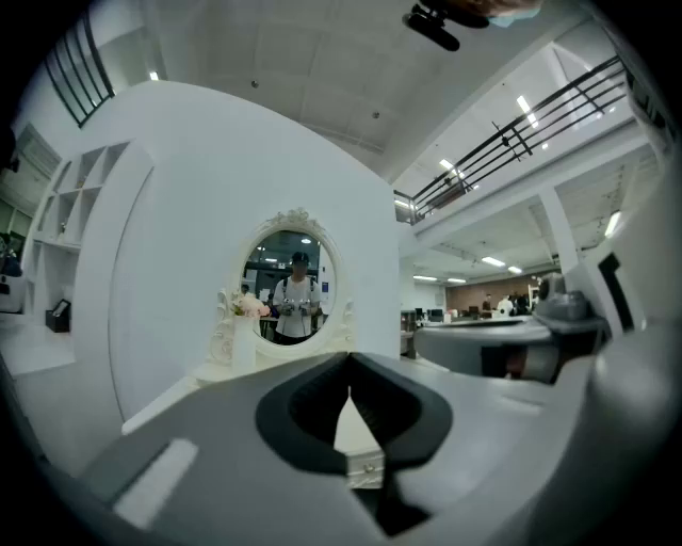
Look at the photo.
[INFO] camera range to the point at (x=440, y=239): 279.8 cm
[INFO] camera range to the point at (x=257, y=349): 59.4 cm
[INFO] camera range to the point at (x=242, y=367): 48.8 cm
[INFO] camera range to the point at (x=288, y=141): 83.6 cm
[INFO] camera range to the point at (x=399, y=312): 93.2 cm
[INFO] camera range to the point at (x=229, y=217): 65.4 cm
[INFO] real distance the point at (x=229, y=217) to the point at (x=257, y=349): 62.2 cm
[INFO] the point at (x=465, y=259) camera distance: 362.0 cm
